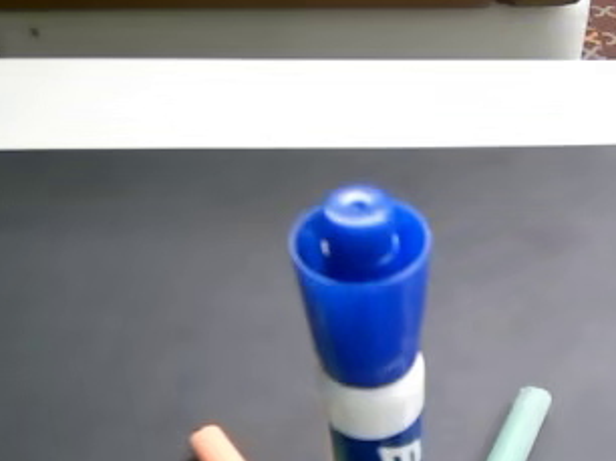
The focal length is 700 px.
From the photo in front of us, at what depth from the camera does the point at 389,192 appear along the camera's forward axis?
0.936ft

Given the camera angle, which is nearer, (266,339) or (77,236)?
(266,339)

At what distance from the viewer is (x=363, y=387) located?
100 millimetres

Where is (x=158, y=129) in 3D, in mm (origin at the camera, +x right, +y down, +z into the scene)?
(-64, -43, 333)

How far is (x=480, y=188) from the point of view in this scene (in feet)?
0.921

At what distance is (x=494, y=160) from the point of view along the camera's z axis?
0.294 metres

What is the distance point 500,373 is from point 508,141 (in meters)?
0.128

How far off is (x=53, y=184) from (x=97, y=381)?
10.9 centimetres

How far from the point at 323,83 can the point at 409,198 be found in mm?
97

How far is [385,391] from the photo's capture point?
101mm

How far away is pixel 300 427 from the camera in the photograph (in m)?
0.204

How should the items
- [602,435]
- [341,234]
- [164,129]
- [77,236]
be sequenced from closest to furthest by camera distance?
[341,234], [602,435], [77,236], [164,129]

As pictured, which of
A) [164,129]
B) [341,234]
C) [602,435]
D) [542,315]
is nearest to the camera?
[341,234]

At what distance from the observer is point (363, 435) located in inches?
4.25

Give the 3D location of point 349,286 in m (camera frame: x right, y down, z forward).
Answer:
(0.005, 0.007, 0.087)

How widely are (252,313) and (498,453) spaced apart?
3.90 inches

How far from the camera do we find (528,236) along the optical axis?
0.257 m

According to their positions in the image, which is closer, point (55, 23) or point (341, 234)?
point (341, 234)

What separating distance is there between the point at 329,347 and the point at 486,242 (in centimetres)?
17.3

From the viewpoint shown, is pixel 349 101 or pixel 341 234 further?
pixel 349 101

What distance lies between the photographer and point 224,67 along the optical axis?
37.2 centimetres

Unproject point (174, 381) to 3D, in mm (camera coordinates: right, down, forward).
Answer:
(-41, 47, 224)

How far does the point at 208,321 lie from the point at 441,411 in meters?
0.086
